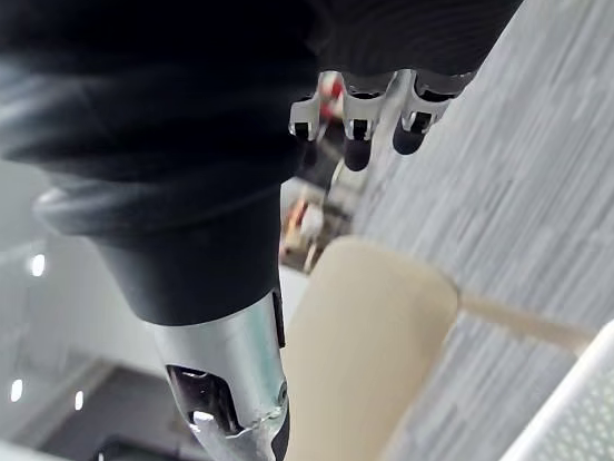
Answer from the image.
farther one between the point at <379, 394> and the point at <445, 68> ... point at <379, 394>
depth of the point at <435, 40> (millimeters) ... 69
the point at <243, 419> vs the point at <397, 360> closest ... point at <243, 419>
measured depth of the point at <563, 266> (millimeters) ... 860
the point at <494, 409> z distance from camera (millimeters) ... 903
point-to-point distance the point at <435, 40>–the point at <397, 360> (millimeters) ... 385
